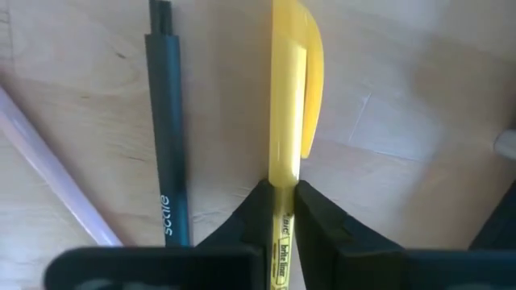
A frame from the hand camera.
1. In a frame centered on the black pen near (168, 129) with image x pointing right, is the x coordinate of the yellow pen near (289, 121) positive or negative?
positive
2. If I tell someone standing where the camera is to look left of the yellow pen near (289, 121) to find the black pen near (168, 129), is that correct advice?
yes
